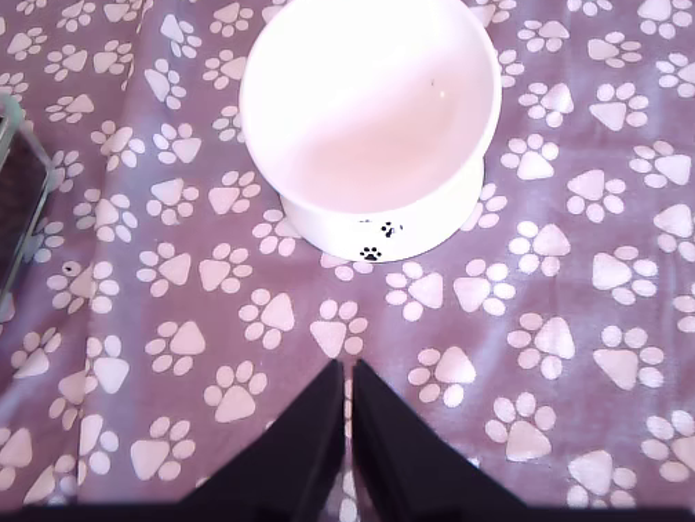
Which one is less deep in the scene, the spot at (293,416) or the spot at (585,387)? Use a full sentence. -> The spot at (293,416) and the spot at (585,387) differ in depth, and the closer of them is the spot at (293,416).
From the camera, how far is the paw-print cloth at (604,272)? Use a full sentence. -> From the look of it, the paw-print cloth at (604,272) is 326 mm from the camera.
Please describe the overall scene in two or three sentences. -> A white raised bowl decorated with small black paw prints stands on a mauve fabric patterned with pale paw prints. Part of an object with a clear, greenish edge and a dark interior is visible at the left side. Dark, blurred gripper fingers extend into view from the bottom.
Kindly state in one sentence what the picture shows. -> The picture shows a white pet-style bowl on a purplish cloth covered in paw prints, viewed from above a dark gripper.
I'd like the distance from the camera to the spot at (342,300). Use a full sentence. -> The spot at (342,300) is at a depth of 340 mm.
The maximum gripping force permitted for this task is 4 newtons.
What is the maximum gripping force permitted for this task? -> The maximum permitted gripping force is 4 newtons.
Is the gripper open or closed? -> It appears closed or nearly closed.
